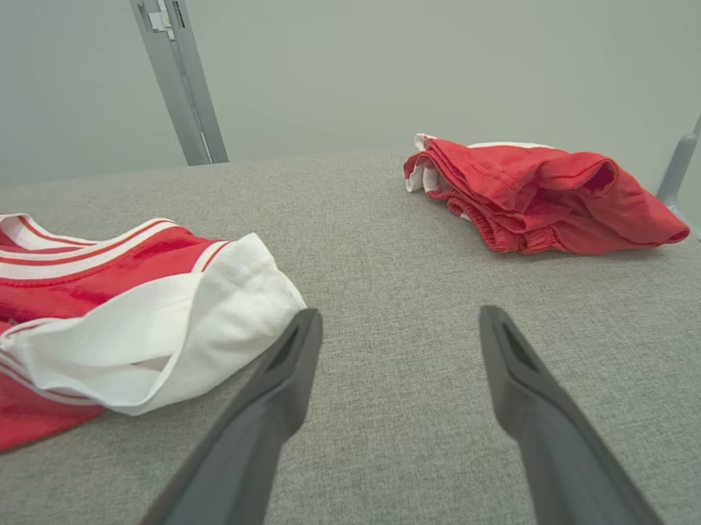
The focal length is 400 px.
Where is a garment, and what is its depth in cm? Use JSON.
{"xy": [548, 199], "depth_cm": 25.7}
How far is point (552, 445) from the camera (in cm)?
7.1
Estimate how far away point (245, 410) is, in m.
0.076
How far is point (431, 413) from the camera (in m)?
0.184
